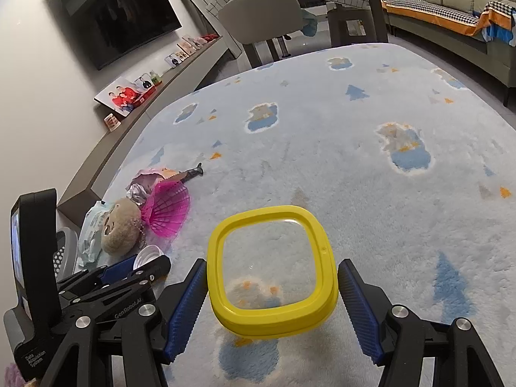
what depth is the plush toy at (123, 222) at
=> 23.1 centimetres
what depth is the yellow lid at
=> 9.3 centimetres
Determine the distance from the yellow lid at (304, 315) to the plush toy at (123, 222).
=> 23.4 centimetres
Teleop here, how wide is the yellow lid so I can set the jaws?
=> 6.1 centimetres
